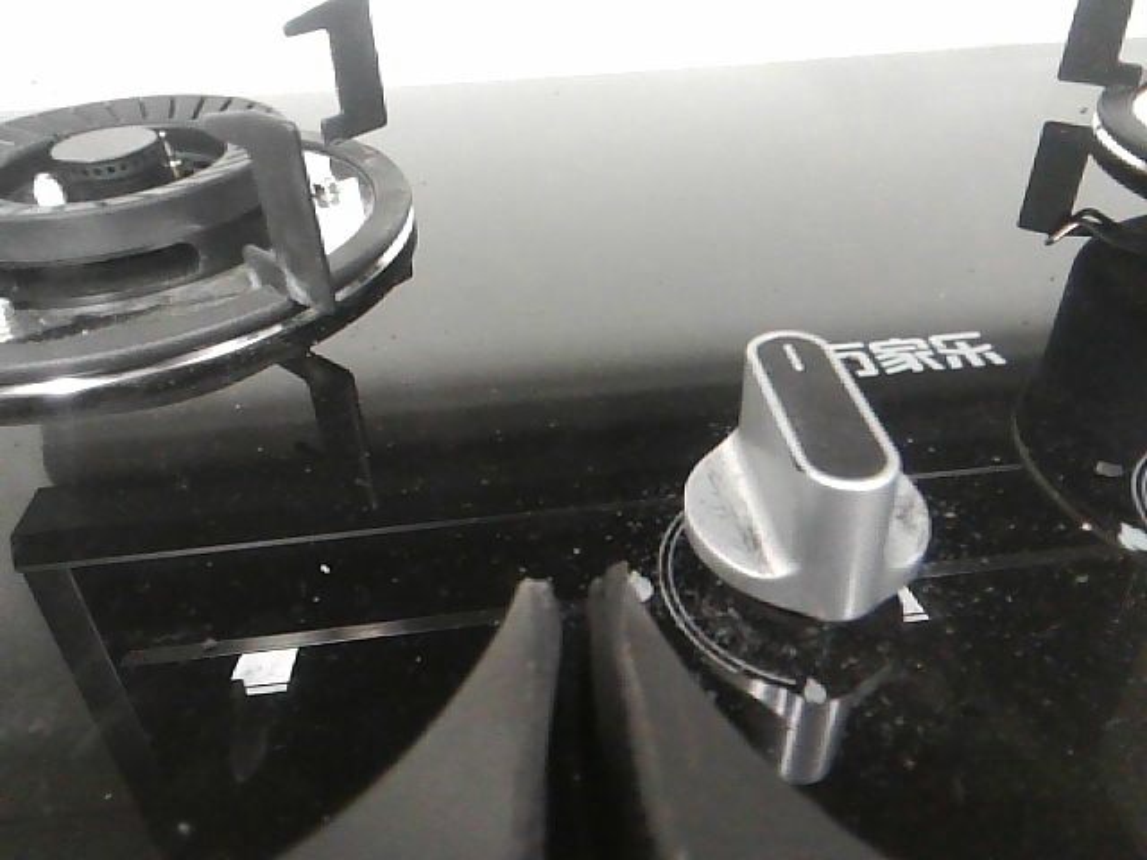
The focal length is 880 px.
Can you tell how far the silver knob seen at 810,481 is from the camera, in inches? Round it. 5 in.
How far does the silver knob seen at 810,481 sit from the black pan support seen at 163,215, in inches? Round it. 9 in.
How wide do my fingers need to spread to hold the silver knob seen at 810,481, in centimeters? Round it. 4 cm.
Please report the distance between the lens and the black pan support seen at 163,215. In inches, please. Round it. 11 in.
